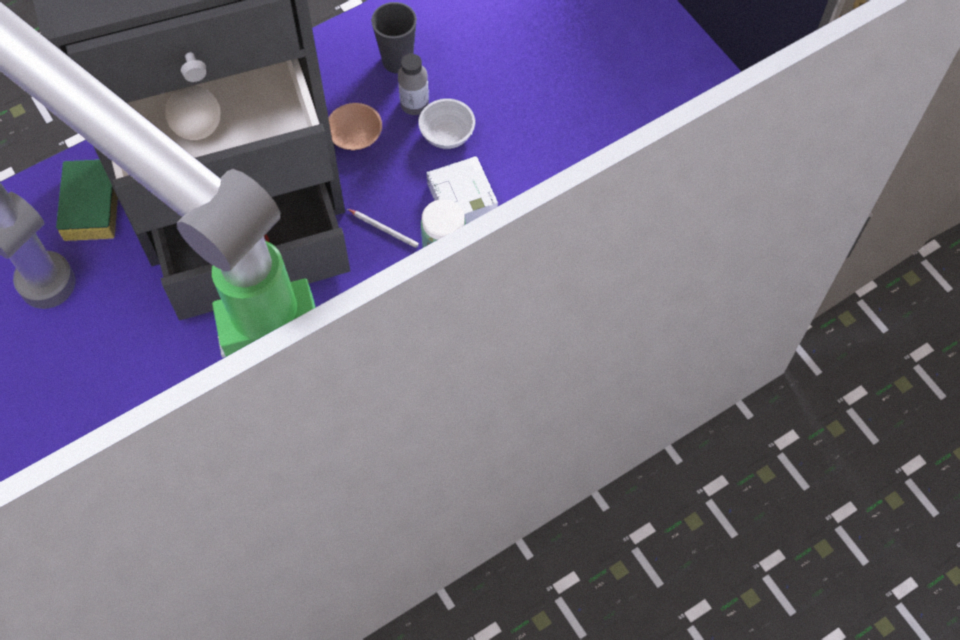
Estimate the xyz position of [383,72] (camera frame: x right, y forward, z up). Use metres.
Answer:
(-0.149, 1.962, 0.382)

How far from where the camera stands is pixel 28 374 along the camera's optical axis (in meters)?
1.738

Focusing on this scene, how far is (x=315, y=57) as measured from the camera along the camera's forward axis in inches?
60.07

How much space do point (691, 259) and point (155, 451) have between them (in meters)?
0.734

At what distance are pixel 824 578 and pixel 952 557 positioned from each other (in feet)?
0.773

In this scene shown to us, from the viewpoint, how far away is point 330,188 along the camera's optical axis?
1.810 m

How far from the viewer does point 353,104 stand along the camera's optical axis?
191.0cm

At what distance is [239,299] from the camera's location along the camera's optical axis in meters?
1.136

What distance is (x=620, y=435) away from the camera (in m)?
2.093

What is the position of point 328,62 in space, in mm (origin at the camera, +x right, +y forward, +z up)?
(-235, 1971, 399)

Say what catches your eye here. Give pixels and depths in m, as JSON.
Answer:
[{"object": "bottle", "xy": [413, 85], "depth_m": 1.863}, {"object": "sponge", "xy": [86, 202], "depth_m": 1.815}]

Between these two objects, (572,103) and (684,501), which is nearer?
(572,103)

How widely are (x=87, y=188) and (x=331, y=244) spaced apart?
39.2 cm

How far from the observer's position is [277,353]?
115.5 centimetres

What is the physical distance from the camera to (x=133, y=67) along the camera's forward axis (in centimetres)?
142.1

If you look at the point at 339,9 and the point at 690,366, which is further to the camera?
the point at 339,9

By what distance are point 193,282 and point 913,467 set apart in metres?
1.384

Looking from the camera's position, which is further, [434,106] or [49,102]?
[434,106]
